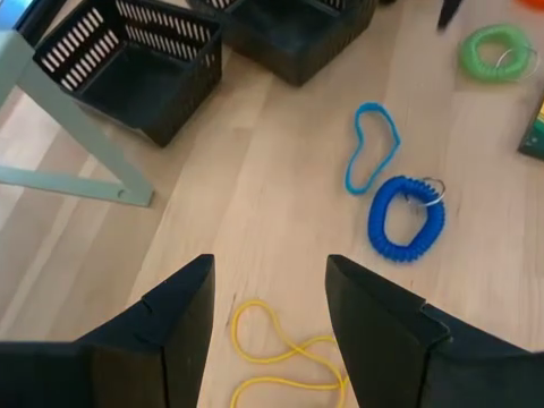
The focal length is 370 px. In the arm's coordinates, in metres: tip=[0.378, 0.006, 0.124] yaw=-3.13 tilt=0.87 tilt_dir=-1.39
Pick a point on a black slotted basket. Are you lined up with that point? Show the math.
Black slotted basket: at (130, 56)
Going straight down, the gripper lands at: (295, 341)
Error right in the picture ≈ -0.141 m
Error up in the picture ≈ 0.276 m
Picture right, in the arm's axes = (cos(yaw), sin(yaw)) = (cos(-3.13), sin(-3.13)) = (-1.000, -0.012)
Picture up, in the arm's axes = (-sin(yaw), cos(yaw)) = (0.012, -1.000)
Move = error right × picture right + error up × picture up = -0.141 × (-1.000, -0.012) + 0.276 × (0.012, -1.000) = (0.144, -0.274) m
Goal = tip + move = (0.378, 0.006) + (0.144, -0.274) = (0.522, -0.268) m
Distance to move = √(0.144² + (-0.274)²) = 0.310 m
Lined up (within 0.02 m)? 0.310 ≥ 0.02, so no
